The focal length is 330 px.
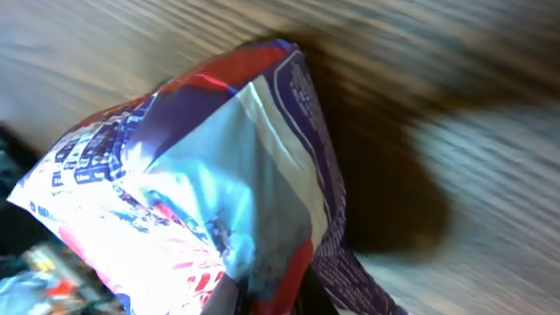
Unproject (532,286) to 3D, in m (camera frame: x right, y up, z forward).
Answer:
(0.079, -0.040, 0.103)

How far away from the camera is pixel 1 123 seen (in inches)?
15.12

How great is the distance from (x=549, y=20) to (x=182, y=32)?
112 millimetres

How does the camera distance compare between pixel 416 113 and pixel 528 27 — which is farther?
pixel 416 113

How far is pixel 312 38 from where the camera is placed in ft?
0.318

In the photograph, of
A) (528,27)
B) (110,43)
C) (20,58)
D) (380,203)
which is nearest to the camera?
(528,27)

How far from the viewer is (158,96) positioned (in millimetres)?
87

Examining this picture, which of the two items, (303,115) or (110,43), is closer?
(303,115)

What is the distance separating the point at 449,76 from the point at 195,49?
91 mm

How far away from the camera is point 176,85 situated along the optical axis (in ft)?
0.283

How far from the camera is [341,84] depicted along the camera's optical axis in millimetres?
100

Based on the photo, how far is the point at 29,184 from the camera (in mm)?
108

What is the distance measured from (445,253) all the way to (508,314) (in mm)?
30

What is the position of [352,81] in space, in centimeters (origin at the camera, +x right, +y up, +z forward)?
(2.2, 2.3, 9.8)

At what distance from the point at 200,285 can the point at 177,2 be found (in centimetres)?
9.9

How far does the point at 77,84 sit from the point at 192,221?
18.4 cm

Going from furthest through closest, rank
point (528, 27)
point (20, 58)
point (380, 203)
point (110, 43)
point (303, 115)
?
point (20, 58) > point (110, 43) > point (380, 203) > point (303, 115) > point (528, 27)

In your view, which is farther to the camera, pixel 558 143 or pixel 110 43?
pixel 110 43

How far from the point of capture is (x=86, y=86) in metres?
0.200

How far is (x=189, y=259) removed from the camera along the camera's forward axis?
9.6 cm

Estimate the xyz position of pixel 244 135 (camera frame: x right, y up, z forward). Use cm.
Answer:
(-0.8, 0.5, 7.8)

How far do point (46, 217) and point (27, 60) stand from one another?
18.6 centimetres

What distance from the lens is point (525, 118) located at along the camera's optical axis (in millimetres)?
78
